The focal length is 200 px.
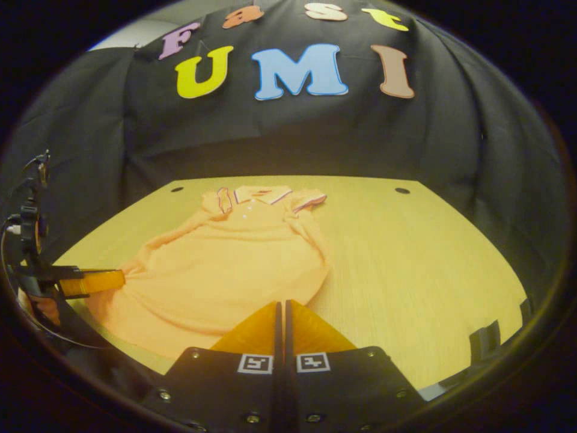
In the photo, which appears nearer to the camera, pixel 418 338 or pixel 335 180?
pixel 418 338

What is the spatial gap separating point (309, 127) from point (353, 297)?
64.9 centimetres

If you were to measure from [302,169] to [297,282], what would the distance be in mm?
577

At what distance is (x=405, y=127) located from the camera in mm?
570

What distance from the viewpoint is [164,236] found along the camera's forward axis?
348mm

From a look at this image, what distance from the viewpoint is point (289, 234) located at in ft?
1.213

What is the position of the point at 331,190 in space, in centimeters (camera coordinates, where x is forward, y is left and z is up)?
(59.2, -13.6, 9.1)

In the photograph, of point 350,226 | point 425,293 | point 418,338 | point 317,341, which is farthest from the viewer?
point 350,226

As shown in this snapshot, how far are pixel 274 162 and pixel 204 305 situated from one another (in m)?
0.649

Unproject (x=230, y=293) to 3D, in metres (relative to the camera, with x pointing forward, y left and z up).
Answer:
(0.241, 0.081, -0.121)

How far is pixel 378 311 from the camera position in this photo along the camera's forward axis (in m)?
0.204

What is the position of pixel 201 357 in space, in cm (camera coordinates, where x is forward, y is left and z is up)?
(5.8, 3.9, -7.3)

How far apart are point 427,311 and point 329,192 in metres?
0.460

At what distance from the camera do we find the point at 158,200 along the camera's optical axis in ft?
1.943

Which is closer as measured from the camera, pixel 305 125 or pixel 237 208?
pixel 237 208

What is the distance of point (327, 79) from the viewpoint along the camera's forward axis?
0.529m

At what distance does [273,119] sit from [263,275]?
2.099ft

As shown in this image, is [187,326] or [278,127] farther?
[278,127]

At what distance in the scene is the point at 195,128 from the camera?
2.302ft

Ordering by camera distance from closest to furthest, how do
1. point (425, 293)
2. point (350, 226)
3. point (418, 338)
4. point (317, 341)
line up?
point (317, 341) < point (418, 338) < point (425, 293) < point (350, 226)

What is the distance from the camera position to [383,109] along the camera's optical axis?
552 millimetres

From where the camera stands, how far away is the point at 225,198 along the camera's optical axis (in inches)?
19.74

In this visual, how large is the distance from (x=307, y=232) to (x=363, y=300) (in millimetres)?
178
